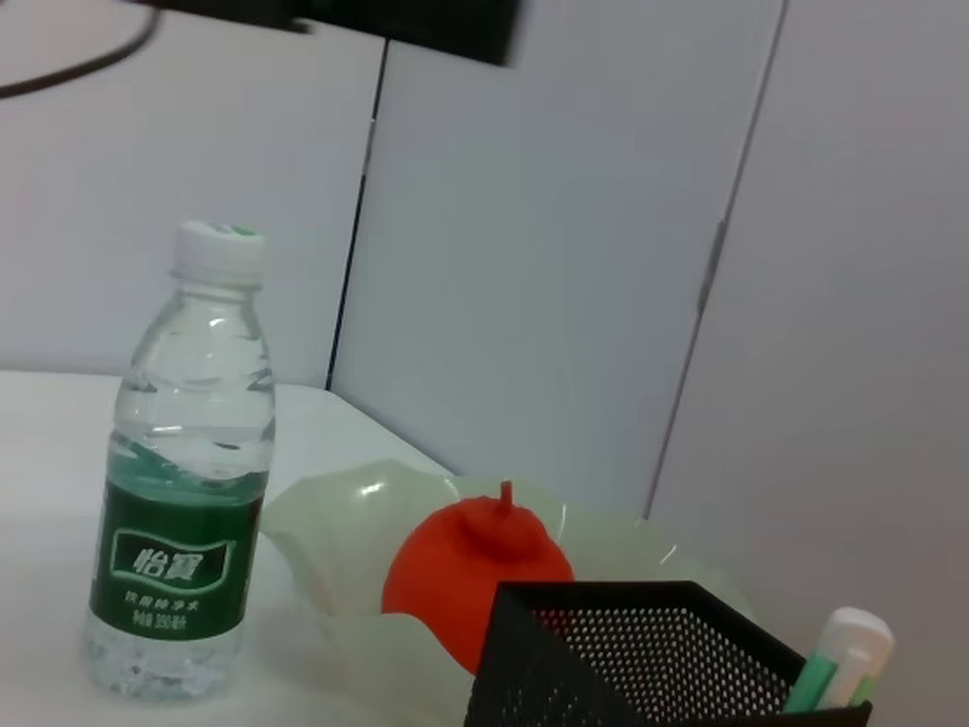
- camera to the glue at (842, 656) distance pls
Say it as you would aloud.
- twenty-six centimetres
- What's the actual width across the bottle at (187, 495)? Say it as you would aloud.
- six centimetres
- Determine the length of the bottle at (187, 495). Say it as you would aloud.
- eighteen centimetres
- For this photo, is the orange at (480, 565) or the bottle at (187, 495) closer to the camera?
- the bottle
